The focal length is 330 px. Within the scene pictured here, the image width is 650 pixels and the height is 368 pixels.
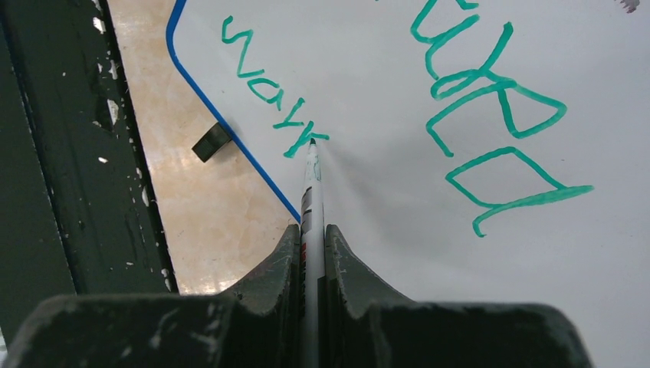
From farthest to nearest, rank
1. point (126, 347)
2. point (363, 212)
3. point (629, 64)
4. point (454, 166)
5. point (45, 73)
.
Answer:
point (45, 73)
point (363, 212)
point (454, 166)
point (629, 64)
point (126, 347)

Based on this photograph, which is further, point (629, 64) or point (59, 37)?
point (59, 37)

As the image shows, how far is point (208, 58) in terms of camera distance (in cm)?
20.3

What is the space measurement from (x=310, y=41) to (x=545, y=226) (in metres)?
0.141

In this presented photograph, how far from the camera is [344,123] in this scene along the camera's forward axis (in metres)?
0.178

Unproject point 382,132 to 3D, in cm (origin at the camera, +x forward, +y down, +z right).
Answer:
(16.9, -2.7, 2.9)

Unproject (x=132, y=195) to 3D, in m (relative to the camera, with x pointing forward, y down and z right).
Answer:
(0.243, 0.007, -0.142)

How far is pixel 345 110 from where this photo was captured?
17.3 centimetres

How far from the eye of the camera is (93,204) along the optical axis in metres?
0.239

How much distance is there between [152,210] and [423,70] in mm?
211

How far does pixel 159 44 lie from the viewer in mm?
240

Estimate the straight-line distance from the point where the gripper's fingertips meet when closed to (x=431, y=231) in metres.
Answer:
0.073

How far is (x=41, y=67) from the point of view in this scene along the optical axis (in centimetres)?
22.9

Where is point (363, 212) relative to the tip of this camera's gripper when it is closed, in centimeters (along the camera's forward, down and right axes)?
(5.6, -0.4, 2.8)

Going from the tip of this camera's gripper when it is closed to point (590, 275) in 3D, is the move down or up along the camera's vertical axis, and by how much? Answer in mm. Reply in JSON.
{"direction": "down", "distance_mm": 21}

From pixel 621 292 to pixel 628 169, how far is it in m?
0.063

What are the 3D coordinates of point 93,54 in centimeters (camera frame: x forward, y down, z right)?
(23.4, -9.4, -16.6)

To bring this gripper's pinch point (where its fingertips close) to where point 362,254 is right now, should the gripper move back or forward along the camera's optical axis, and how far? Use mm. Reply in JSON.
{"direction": "forward", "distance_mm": 74}

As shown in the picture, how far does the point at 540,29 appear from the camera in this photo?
11.4 cm

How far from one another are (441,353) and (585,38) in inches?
4.93

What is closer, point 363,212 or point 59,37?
point 363,212

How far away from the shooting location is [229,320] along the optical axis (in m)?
0.032

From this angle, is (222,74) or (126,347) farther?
(222,74)

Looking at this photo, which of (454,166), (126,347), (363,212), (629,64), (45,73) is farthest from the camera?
(45,73)

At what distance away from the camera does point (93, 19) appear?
9.18 inches

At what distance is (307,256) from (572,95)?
111 millimetres

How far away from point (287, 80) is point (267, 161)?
0.061 m
